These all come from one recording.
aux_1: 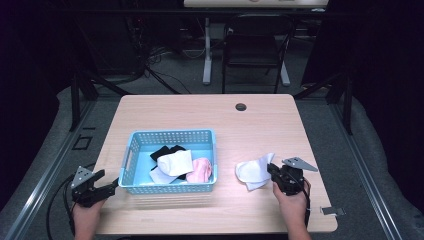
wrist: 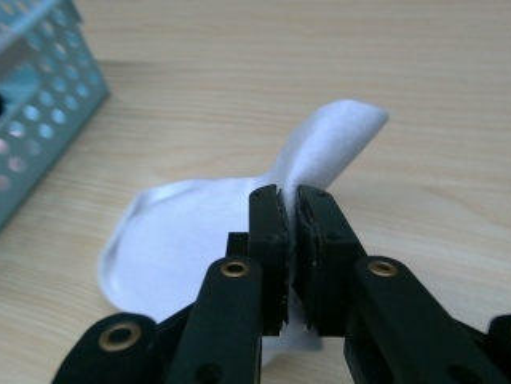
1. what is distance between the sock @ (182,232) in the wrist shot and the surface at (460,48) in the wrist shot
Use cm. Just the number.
24.2
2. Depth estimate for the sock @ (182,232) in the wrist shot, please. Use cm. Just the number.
18.7
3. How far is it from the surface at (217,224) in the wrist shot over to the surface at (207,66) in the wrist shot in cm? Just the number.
16.6
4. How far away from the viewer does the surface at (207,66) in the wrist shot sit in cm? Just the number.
29.4
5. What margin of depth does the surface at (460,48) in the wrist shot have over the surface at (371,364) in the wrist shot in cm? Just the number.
19.1
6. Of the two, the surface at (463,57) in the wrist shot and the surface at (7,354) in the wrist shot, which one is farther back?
surface at (463,57) in the wrist shot
